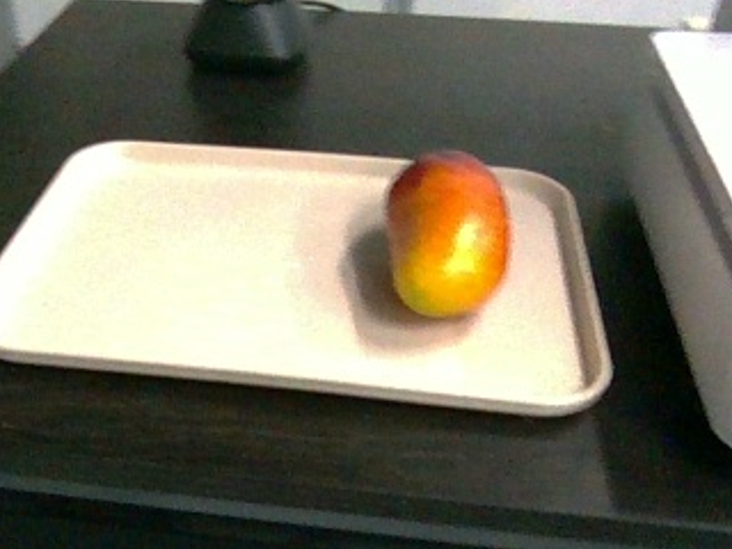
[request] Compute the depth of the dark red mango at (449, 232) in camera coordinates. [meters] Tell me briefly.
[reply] The depth of the dark red mango at (449, 232) is 0.444 meters.
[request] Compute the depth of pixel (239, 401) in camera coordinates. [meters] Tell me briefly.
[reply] The depth of pixel (239, 401) is 0.408 meters.
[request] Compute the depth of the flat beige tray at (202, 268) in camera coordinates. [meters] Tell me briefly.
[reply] The depth of the flat beige tray at (202, 268) is 0.491 meters.
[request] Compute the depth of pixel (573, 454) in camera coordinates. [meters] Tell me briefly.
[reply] The depth of pixel (573, 454) is 0.394 meters.
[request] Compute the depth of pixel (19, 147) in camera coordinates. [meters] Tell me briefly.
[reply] The depth of pixel (19, 147) is 0.610 meters.
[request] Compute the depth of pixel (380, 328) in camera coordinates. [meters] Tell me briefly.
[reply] The depth of pixel (380, 328) is 0.456 meters.
